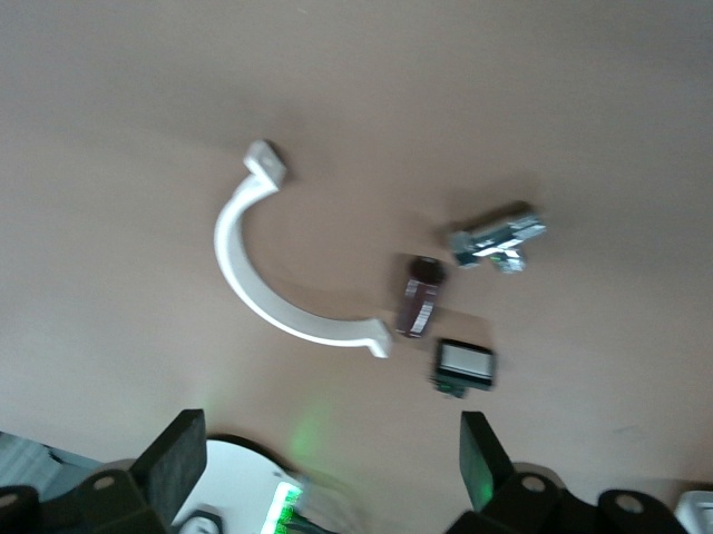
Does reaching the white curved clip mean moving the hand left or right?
Right.
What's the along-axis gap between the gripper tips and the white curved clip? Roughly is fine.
Roughly 201 millimetres.
